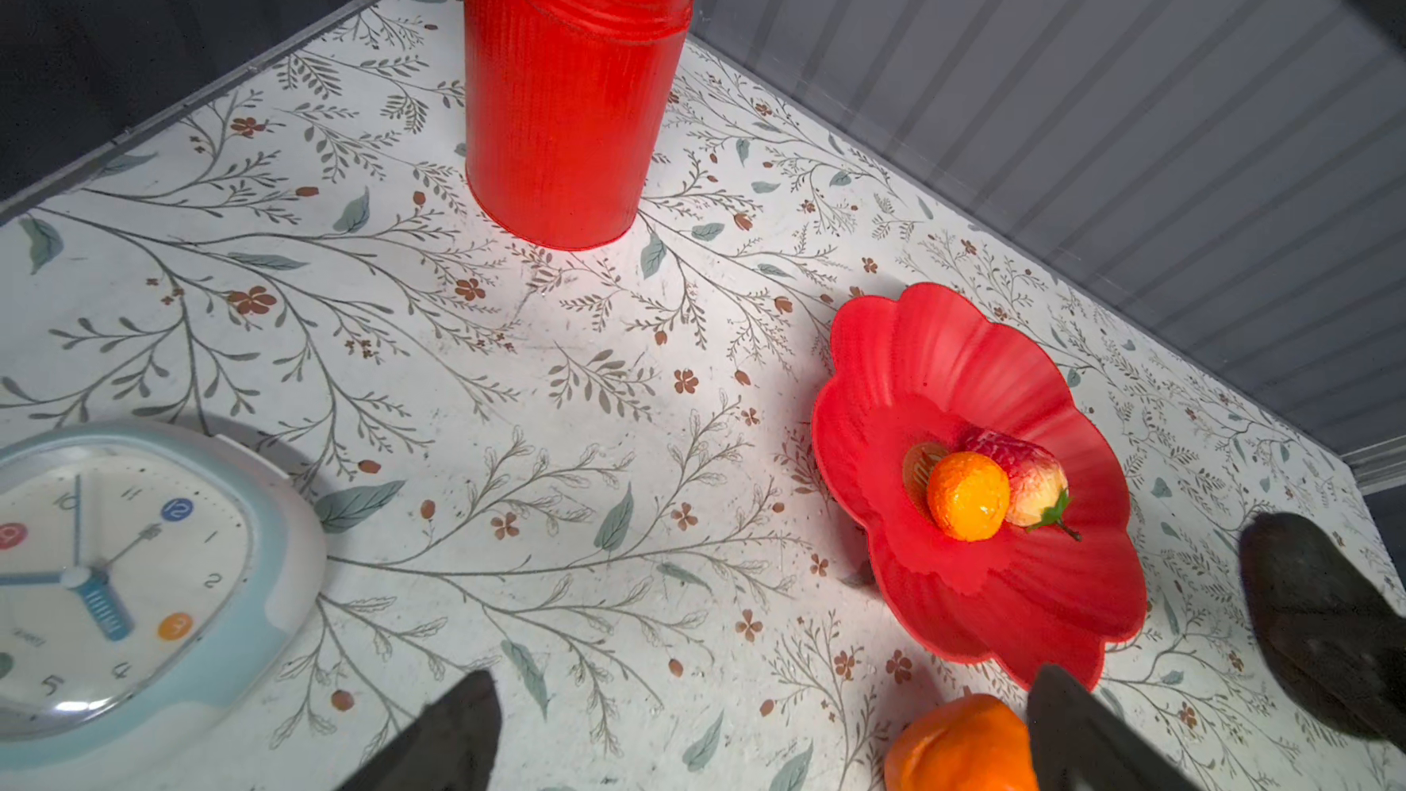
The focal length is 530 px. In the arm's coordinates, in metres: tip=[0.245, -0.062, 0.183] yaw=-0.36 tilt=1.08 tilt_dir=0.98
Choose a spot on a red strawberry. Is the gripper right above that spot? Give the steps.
Red strawberry: pixel (1039, 483)
Where the gripper would land: (593, 737)
Gap right in the image ≈ 0.254 m
Gap up in the image ≈ 0.133 m
Image right, in the arm's axes = (cos(yaw), sin(yaw)) = (cos(-0.36), sin(-0.36)) = (0.936, -0.352)
Image up, in the arm's axes = (-sin(yaw), cos(yaw)) = (0.352, 0.936)
Move = gap right * image right + gap up * image up = 0.254 * (0.936, -0.352) + 0.133 * (0.352, 0.936) = (0.285, 0.035) m
Target = tip + move = (0.245, -0.062) + (0.285, 0.035) = (0.530, -0.027) m
Length of the move = sqrt(0.285^2 + 0.035^2) = 0.287 m
Lined up (within 0.02 m)? 0.287 >= 0.02, so no
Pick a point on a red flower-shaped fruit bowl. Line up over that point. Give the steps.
Red flower-shaped fruit bowl: pixel (1028, 599)
Where the gripper would land: (593, 737)
Gap right in the image ≈ 0.258 m
Gap up in the image ≈ 0.073 m
Image right, in the arm's axes = (cos(yaw), sin(yaw)) = (cos(-0.36), sin(-0.36)) = (0.936, -0.352)
Image up, in the arm's axes = (-sin(yaw), cos(yaw)) = (0.352, 0.936)
Move = gap right * image right + gap up * image up = 0.258 * (0.936, -0.352) + 0.073 * (0.352, 0.936) = (0.267, -0.022) m
Target = tip + move = (0.245, -0.062) + (0.267, -0.022) = (0.512, -0.084) m
Length of the move = sqrt(0.267^2 + (-0.022)^2) = 0.268 m
Already lined up (within 0.02 m)? 0.268 >= 0.02, so no
